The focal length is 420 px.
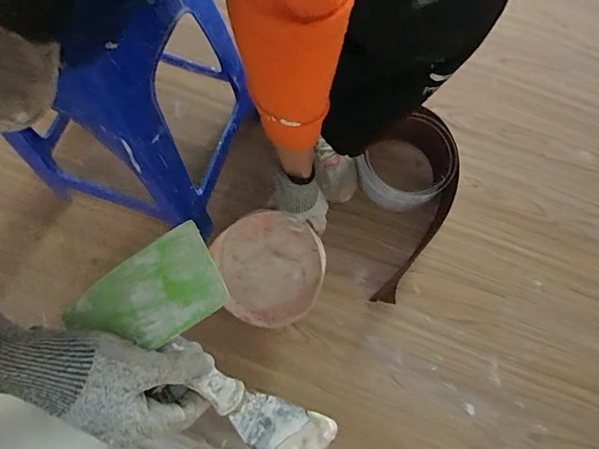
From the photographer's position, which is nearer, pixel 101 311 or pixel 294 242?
pixel 101 311

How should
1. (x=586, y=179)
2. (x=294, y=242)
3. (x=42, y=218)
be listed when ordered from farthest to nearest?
(x=586, y=179) > (x=42, y=218) > (x=294, y=242)

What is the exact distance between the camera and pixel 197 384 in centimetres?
36.5

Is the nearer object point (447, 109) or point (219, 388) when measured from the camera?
point (219, 388)

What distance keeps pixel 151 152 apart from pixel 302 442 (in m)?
0.403

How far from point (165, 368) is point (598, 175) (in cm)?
103.4

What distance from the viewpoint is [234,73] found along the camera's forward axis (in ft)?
2.469

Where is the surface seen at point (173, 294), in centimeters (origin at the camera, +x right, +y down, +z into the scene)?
(-10.3, 5.7, 34.5)

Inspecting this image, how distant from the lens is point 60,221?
2.848ft

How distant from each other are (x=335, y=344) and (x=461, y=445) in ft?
0.975

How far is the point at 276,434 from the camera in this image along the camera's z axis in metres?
0.375

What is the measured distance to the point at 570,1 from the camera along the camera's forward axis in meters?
1.212

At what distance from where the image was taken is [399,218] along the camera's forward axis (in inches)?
34.44

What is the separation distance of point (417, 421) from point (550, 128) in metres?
0.725

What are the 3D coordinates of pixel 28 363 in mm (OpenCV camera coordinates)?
(-190, 98, 295)

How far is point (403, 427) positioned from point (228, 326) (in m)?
0.387

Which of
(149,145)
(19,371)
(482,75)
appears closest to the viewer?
(19,371)

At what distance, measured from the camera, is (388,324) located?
843 mm

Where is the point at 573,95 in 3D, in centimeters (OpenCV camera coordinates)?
(67.1, -31.6, 103.2)

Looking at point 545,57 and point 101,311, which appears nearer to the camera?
point 101,311

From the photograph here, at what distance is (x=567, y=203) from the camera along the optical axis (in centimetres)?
94.7

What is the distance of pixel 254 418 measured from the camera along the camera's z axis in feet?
1.231

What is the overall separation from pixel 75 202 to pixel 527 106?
1.059m
